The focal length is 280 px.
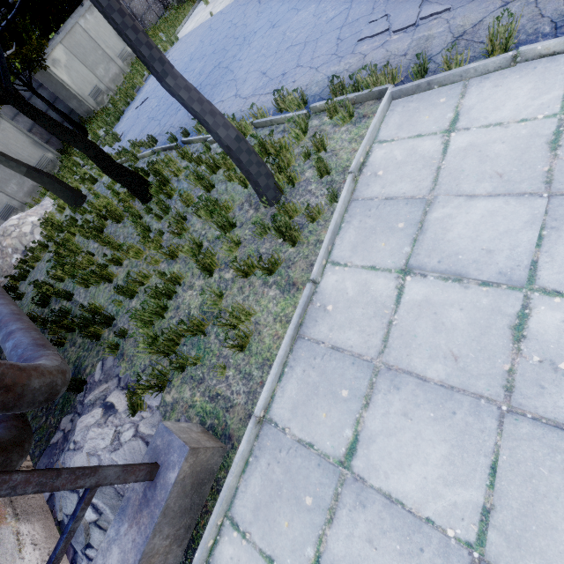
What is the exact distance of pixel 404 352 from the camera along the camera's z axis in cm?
271

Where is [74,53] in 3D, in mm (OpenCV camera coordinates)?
(-12223, -13469, 16609)

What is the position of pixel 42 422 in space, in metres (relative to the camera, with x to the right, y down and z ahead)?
(-4.75, 2.79, 5.60)

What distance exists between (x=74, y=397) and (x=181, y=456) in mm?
3960

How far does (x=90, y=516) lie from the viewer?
11.6ft

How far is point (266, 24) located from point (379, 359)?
10864mm

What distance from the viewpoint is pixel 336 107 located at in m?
4.70

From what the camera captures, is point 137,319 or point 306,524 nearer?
point 306,524

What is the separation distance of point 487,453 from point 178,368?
357 centimetres

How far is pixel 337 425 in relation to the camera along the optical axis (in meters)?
2.74

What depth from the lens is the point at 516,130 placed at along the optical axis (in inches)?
121

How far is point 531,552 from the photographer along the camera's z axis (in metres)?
1.78

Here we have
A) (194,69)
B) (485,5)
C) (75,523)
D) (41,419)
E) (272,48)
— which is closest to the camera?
(75,523)

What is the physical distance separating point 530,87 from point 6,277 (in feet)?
50.3

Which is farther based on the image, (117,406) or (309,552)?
(117,406)

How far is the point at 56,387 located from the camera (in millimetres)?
3723

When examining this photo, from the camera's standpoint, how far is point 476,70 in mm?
3609

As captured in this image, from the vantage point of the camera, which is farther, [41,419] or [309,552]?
[41,419]

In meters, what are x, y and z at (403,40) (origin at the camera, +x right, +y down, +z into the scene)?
(2.07, -4.12, 4.82)

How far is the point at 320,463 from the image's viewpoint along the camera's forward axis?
2.67 meters

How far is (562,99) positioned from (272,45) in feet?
24.5

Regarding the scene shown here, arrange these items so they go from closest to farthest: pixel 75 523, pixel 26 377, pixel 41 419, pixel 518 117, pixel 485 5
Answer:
pixel 75 523
pixel 518 117
pixel 26 377
pixel 485 5
pixel 41 419

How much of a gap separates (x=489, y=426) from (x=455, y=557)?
0.92 meters
